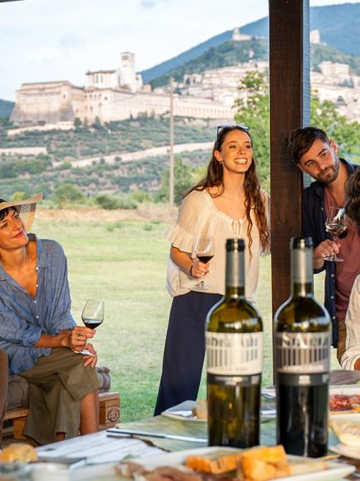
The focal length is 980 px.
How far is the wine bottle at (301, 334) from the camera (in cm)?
158.6
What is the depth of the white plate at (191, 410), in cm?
198.5
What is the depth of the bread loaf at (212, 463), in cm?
146.9
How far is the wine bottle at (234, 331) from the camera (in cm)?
159.4
